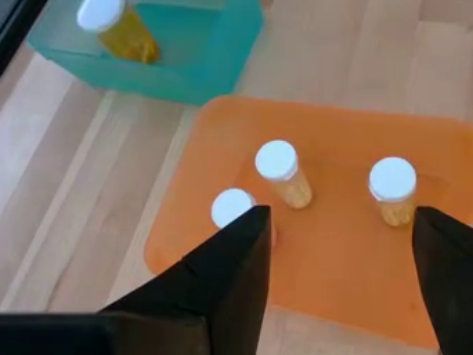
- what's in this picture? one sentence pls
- A wrist-camera view of black gripper fingers over an orange mat or tray on a wooden surface, with three white-capped containers on it and another white-capped container in a teal bin at the upper left.
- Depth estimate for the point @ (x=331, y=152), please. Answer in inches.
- 13.2 inches.
